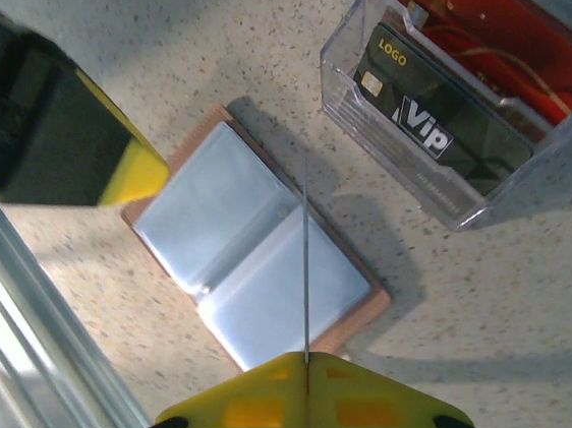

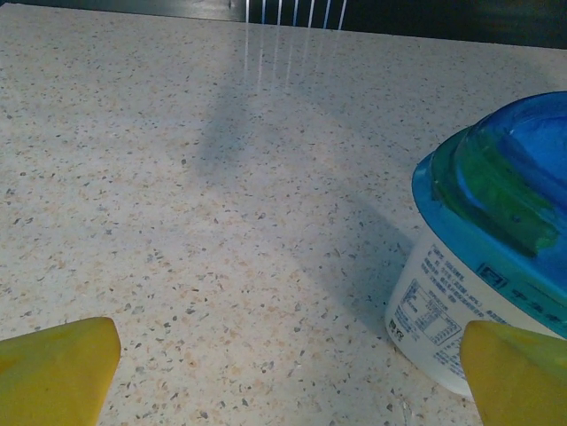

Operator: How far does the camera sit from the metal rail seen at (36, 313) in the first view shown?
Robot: 318 millimetres
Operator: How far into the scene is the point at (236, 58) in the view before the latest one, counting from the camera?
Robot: 251 millimetres
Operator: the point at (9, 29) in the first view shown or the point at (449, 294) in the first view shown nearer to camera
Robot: the point at (9, 29) in the first view shown
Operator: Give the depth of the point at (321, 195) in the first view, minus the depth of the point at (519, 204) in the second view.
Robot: 145 millimetres
